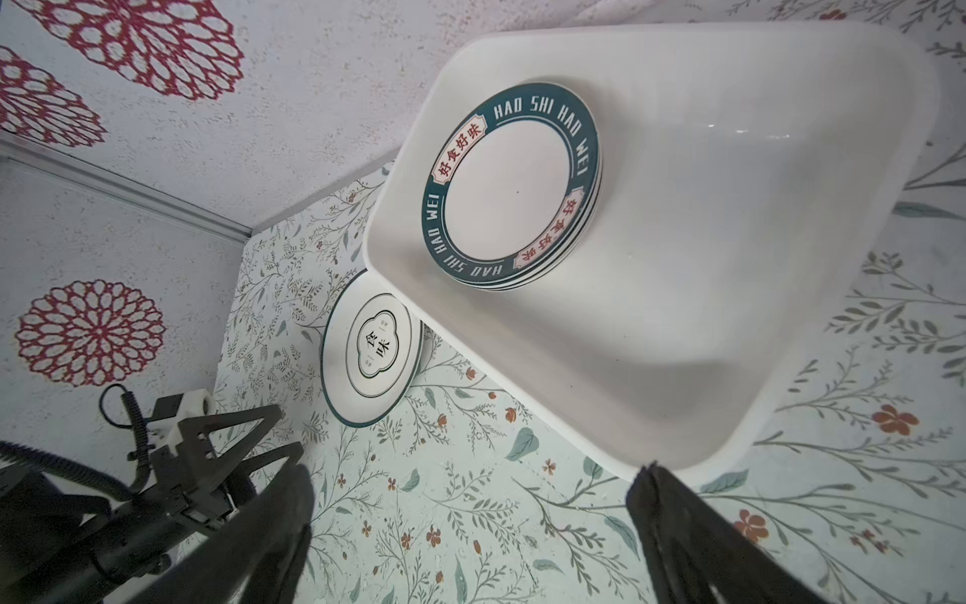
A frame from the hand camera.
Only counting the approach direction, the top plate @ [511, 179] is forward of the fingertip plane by 10.3 inches.
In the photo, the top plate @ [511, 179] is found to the right of the gripper.
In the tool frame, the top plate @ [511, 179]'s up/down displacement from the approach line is 1.5 inches up.
